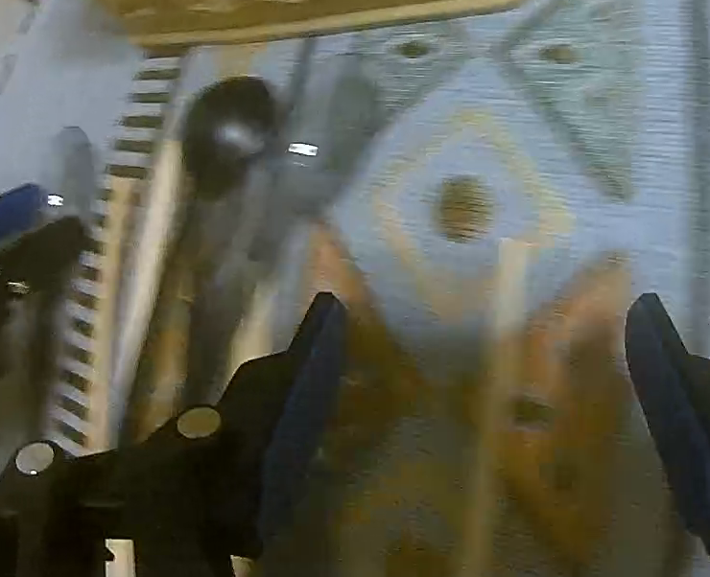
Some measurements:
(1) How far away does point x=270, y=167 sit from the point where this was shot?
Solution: 20.0 cm from the camera.
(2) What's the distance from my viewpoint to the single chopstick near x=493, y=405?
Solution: Somewhere near 15.5 cm.
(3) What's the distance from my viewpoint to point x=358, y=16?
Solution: Close to 18.3 cm.
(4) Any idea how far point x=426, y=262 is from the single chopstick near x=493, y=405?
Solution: About 4.5 cm apart.
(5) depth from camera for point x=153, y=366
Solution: That's 20.9 cm.
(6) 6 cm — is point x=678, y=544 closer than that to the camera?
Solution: nope
